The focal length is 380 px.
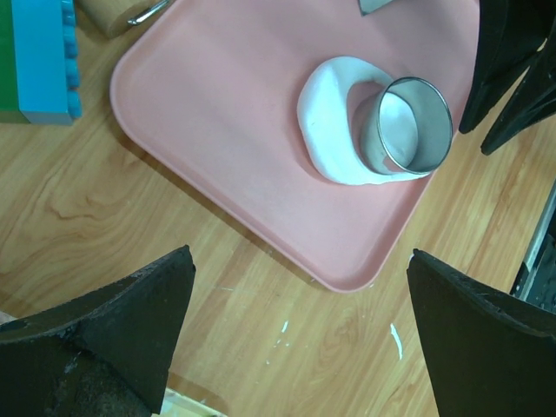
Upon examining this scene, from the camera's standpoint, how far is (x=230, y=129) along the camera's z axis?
24.7 centimetres

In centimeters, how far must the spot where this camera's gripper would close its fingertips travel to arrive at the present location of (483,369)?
7.8

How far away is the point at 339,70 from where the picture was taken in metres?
0.270

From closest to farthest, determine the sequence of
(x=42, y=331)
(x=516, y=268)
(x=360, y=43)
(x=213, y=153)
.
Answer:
(x=42, y=331) → (x=213, y=153) → (x=360, y=43) → (x=516, y=268)

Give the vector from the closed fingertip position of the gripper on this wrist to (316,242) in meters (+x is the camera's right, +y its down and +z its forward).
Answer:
(0.020, 0.006, 0.124)

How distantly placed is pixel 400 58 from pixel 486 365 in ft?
0.912

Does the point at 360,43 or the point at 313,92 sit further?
the point at 360,43

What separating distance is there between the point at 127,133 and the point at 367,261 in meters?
0.190

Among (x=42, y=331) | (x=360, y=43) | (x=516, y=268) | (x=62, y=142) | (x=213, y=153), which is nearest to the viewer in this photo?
(x=42, y=331)

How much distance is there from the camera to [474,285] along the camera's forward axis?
0.101 metres

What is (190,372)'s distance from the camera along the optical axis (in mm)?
239

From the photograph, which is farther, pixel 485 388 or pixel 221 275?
pixel 221 275

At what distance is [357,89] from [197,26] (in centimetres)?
12.2

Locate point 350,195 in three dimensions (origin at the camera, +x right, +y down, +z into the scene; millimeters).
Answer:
(56, -10, 285)

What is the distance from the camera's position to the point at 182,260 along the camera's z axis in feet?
0.450

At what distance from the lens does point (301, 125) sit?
0.253 metres

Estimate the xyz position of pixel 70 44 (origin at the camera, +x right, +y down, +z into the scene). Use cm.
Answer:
(-10.2, -8.1, 19.2)

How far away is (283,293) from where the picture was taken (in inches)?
10.42

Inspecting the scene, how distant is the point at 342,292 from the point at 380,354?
0.237 feet

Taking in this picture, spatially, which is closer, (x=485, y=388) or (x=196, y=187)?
(x=485, y=388)

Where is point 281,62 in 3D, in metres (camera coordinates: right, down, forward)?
(0.003, -0.101, 0.261)

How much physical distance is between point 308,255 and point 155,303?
0.168m

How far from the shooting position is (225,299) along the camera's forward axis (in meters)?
0.248

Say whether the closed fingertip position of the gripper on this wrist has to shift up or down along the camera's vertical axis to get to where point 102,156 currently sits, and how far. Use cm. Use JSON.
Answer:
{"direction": "up", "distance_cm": 4.8}

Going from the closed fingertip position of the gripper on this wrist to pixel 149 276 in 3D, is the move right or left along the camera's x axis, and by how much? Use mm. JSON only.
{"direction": "left", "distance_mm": 46}

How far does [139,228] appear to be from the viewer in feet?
0.744

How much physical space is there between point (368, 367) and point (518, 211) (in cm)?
23.0
